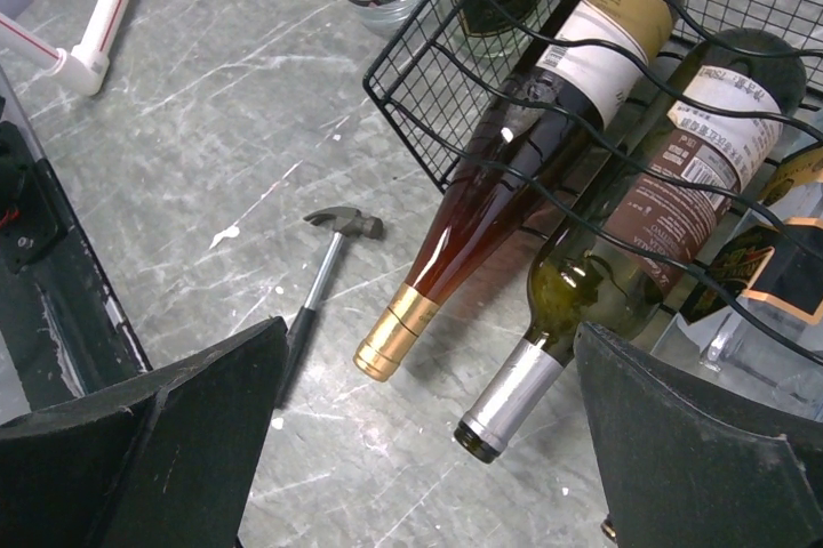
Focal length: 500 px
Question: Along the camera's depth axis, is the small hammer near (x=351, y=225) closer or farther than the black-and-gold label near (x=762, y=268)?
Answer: farther

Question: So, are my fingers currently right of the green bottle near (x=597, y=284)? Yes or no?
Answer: no

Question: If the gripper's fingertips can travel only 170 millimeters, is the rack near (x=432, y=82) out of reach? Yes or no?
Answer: yes

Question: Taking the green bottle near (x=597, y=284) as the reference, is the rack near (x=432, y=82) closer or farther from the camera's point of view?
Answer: farther

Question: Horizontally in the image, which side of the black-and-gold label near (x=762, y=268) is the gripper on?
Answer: left

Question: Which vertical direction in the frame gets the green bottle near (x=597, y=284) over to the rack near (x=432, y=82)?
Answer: up

